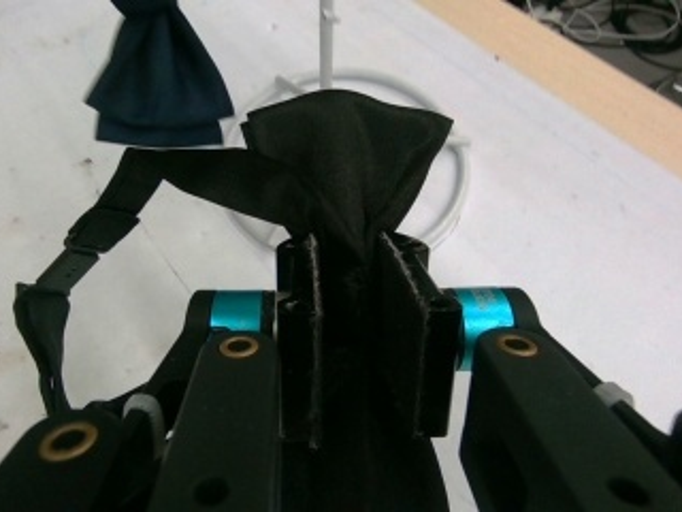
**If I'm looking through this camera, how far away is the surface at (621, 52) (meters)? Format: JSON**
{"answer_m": 1.30}

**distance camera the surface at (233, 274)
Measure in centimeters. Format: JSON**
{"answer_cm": 23}

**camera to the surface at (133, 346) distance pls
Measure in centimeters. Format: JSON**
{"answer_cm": 21}

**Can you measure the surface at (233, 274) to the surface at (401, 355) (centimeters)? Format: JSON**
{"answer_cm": 16}

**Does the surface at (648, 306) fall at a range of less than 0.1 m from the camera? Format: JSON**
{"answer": false}

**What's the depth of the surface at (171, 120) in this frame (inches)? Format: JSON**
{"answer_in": 7}

